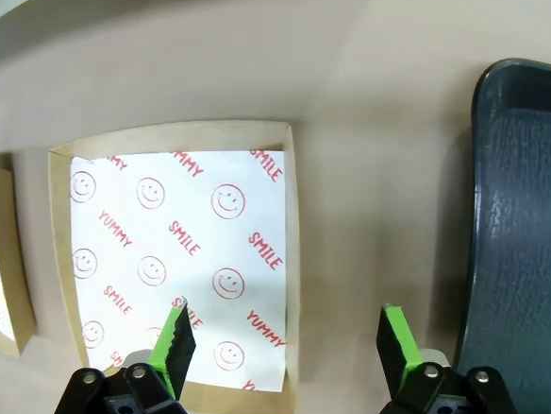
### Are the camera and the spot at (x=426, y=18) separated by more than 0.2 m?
No

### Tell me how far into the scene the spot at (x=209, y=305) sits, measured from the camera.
Approximately 0.179 m

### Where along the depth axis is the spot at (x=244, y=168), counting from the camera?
Approximately 0.166 m

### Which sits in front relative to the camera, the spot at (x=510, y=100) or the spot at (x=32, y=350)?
The spot at (x=510, y=100)

